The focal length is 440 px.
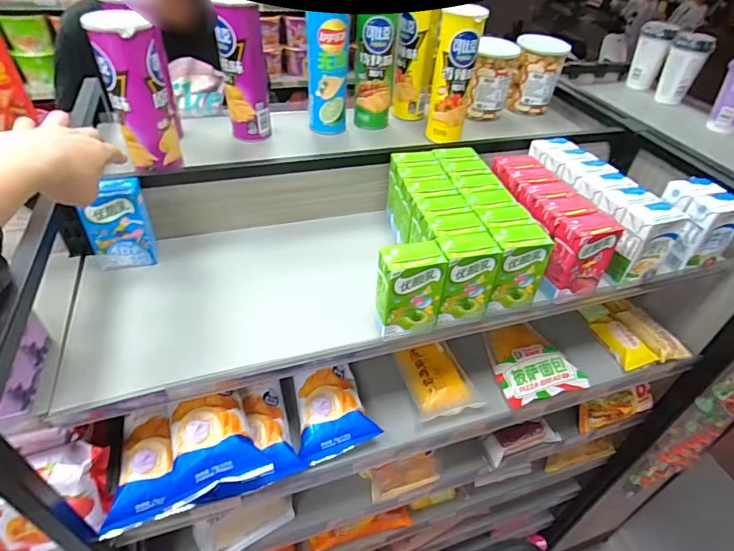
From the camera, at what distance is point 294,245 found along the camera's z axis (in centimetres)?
67.7

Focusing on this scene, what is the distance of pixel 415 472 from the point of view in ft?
2.317

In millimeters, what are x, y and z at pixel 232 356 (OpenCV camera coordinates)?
(-150, 91, 501)

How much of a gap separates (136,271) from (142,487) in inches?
10.23

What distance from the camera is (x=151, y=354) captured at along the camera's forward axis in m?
0.488

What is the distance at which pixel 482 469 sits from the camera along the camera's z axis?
2.412ft

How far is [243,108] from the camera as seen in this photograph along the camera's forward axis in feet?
2.375

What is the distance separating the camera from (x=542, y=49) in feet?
2.790

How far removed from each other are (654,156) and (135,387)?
855mm

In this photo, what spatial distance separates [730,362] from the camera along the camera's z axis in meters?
0.685

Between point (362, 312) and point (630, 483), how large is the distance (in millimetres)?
790

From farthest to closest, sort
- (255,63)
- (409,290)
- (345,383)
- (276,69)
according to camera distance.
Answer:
(276,69) > (255,63) > (345,383) > (409,290)

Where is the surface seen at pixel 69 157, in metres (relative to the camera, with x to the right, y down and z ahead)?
(-0.247, -0.098, 0.376)

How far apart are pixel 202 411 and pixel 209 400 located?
0.59 inches

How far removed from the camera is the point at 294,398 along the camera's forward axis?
61.8 centimetres

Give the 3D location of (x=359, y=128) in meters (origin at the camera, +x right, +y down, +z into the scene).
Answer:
(-0.014, -0.276, 0.828)

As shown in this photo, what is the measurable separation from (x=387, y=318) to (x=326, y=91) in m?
0.454

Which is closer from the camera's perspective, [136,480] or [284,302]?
[136,480]

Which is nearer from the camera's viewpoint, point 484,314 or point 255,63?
point 484,314

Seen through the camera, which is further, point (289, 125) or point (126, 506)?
point (289, 125)

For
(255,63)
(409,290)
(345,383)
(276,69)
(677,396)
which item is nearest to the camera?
(409,290)

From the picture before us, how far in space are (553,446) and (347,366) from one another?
439 millimetres

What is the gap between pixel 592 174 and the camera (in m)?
0.615
